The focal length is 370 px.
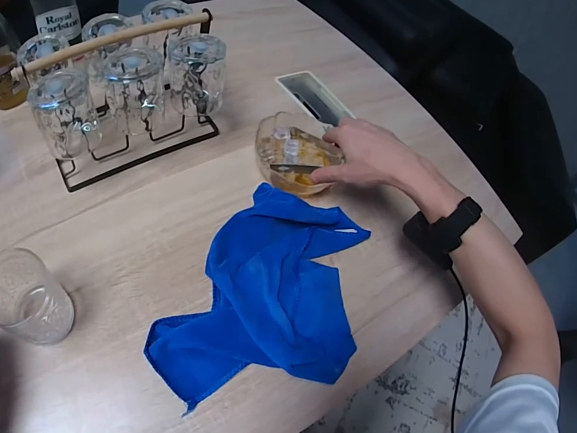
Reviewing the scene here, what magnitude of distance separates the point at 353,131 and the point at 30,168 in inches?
17.20

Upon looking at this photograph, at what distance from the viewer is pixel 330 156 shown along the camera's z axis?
21.04 inches

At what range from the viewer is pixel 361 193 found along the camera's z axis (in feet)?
1.756

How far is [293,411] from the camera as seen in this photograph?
1.174 ft

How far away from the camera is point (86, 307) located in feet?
1.160

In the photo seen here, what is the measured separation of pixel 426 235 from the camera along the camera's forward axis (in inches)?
15.14

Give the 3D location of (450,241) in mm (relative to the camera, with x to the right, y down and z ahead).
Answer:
(169, 21, 353)

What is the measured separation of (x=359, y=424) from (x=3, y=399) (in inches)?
44.77

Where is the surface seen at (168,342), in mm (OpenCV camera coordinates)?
(-122, 130, 349)

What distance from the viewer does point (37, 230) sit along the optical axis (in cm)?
37.6

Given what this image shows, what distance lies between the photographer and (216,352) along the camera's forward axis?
35.8cm

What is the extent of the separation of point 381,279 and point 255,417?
9.34 inches

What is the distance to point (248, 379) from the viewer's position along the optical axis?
0.362m

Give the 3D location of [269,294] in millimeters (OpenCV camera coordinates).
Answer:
(-18, 81, 376)

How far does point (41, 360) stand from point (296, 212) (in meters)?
0.341

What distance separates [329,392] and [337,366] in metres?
0.036

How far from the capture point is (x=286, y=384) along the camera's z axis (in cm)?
37.0

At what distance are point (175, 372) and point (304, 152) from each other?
0.339 m
